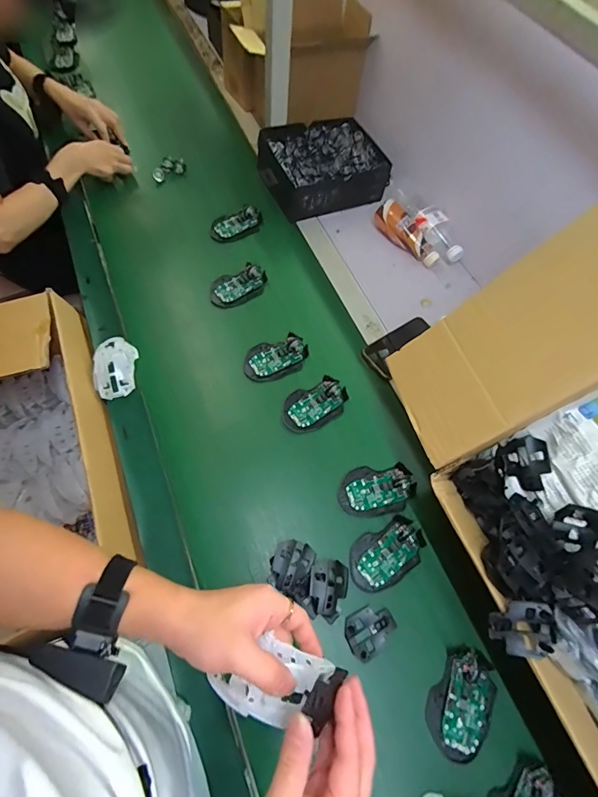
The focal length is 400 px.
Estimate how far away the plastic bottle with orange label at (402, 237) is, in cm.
84.4
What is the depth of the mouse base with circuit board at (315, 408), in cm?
66.5
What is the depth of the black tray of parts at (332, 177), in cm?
88.5
